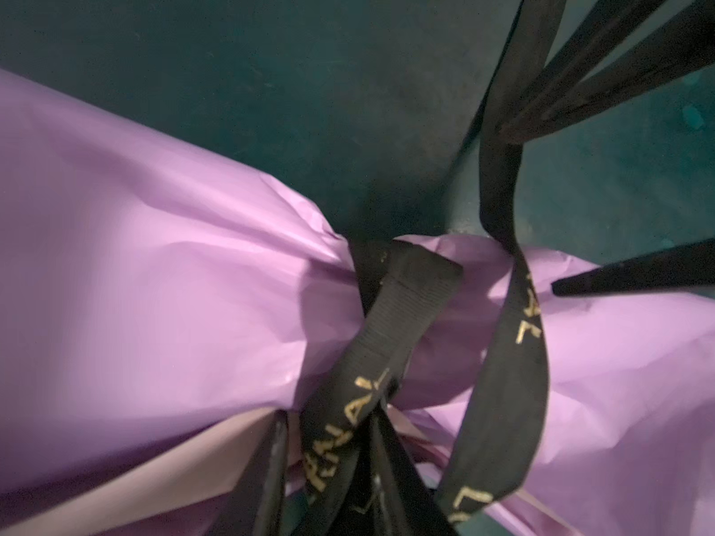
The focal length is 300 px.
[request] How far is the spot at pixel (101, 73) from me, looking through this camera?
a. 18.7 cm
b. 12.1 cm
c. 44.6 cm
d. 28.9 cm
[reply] b
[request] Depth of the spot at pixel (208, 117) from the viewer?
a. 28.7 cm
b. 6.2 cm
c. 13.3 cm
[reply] c
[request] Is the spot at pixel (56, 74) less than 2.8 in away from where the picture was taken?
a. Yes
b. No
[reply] b
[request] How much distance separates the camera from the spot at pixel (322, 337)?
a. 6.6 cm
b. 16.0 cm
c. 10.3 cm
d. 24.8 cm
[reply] c
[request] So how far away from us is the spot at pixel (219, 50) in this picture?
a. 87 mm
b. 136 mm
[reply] b
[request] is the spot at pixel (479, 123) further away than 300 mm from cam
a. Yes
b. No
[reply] b
